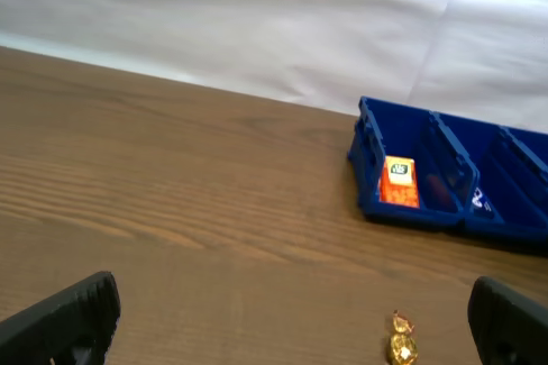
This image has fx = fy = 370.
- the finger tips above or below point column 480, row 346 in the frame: above
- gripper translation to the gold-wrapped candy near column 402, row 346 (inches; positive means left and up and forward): (-3, -6, 4)
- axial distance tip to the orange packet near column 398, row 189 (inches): 11
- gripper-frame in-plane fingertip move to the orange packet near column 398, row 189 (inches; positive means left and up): (-4, -5)
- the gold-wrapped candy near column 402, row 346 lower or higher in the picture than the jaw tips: lower
